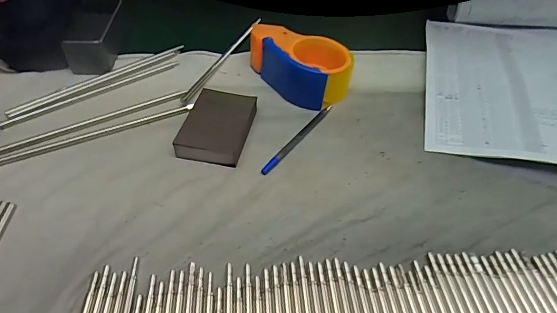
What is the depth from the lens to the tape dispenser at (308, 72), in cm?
48.5
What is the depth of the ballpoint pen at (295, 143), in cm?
43.3
